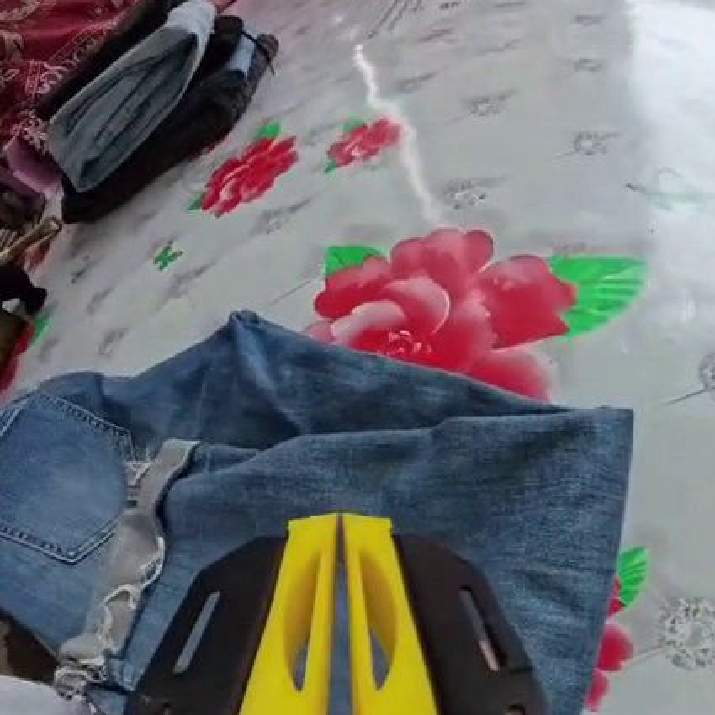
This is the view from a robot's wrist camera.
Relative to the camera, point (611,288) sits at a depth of 30 cm.
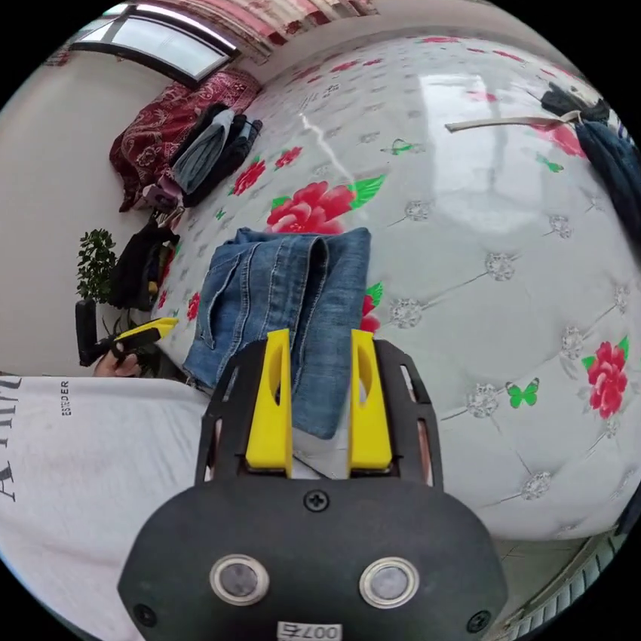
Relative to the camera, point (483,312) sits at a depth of 19 cm.
